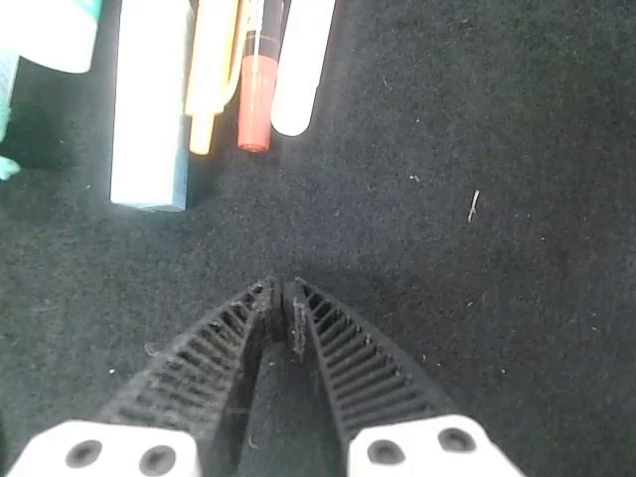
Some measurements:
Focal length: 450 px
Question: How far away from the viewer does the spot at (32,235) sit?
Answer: 13.2 cm

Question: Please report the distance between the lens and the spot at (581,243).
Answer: 13.7 cm

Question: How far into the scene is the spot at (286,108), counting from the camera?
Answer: 13.0 cm

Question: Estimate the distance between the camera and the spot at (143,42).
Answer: 12.1 cm

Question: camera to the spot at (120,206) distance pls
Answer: 13.3 cm

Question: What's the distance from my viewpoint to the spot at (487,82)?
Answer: 13.9 cm

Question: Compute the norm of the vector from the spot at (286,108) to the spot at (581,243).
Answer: 9.8 cm

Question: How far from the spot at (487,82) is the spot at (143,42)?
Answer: 10.0 cm

